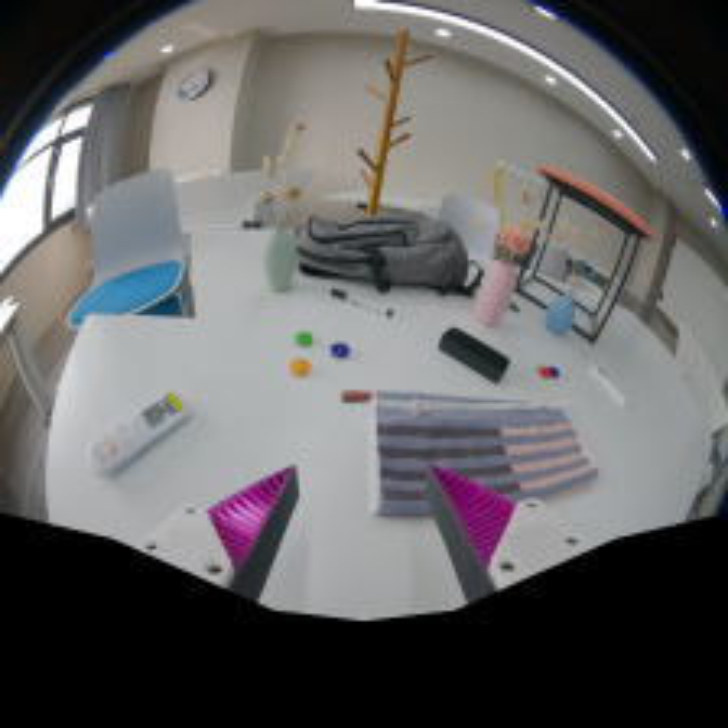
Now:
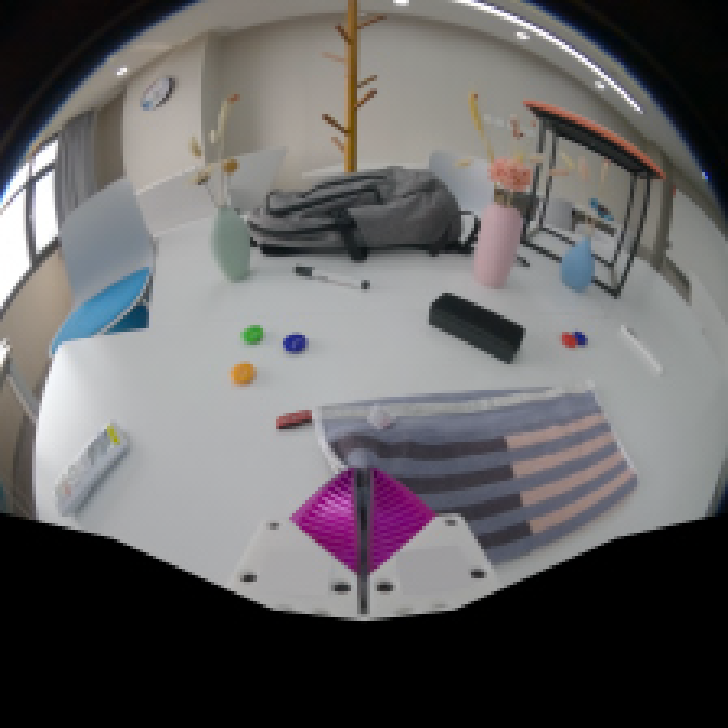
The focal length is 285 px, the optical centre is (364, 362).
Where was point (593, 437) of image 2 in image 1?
[561, 438]
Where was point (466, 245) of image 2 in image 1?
[469, 289]
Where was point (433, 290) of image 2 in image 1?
[443, 324]
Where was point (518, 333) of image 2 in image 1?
[503, 363]
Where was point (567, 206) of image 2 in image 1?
[563, 255]
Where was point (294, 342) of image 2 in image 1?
[338, 349]
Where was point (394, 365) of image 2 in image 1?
[415, 375]
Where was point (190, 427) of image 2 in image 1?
[254, 402]
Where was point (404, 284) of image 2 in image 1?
[419, 316]
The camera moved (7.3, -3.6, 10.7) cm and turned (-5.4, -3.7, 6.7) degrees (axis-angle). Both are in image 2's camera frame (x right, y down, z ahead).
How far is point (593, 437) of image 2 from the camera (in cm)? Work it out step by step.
Same point in image 1: (561, 438)
Lens distortion: too large to triangulate
Estimated depth ≈ 23.7 cm
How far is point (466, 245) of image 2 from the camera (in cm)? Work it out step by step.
Same point in image 1: (469, 289)
Lens distortion: too large to triangulate
Estimated depth ≈ 57.1 cm
